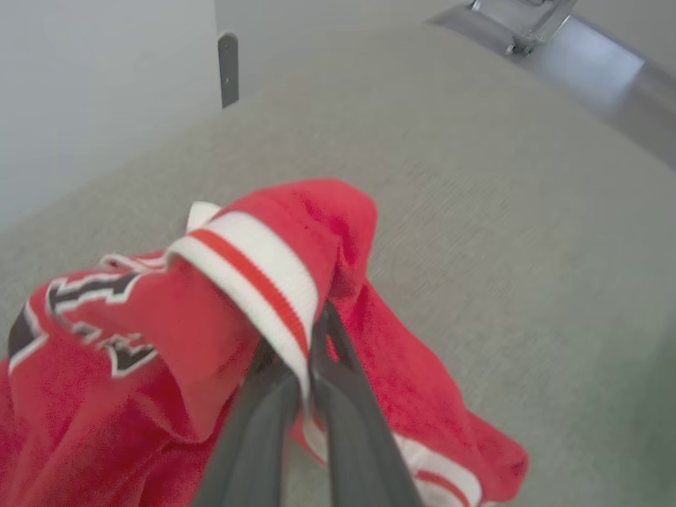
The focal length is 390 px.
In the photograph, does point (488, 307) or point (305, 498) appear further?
point (488, 307)

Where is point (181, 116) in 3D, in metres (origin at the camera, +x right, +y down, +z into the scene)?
(-0.200, -0.175, 0.482)

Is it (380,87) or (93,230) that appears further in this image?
(380,87)

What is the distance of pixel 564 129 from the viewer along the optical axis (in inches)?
18.73

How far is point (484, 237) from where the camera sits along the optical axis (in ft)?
1.120

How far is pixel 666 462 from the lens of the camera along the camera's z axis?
0.916 ft

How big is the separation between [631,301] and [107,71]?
1.761 feet

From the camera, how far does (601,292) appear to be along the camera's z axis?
1.131 ft

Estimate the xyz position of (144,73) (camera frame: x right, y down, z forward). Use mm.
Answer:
(-210, -196, 406)

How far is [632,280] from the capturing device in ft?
1.197

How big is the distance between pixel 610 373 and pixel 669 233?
0.211 m

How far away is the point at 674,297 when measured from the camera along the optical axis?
0.368m

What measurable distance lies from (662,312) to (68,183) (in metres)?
0.614

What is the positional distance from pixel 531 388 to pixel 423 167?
0.206m

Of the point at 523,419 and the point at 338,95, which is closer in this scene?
the point at 523,419

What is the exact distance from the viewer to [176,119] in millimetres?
481

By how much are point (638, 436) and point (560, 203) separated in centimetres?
21.1

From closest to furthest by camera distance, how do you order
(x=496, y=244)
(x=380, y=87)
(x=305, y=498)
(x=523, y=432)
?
(x=305, y=498) → (x=523, y=432) → (x=496, y=244) → (x=380, y=87)

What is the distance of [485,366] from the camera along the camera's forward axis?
27.3 centimetres

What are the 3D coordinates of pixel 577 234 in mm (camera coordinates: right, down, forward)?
(221, -18, 378)

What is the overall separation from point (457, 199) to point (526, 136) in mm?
157

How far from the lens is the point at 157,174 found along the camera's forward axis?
1.016 feet

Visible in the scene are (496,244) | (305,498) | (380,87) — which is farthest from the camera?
(380,87)
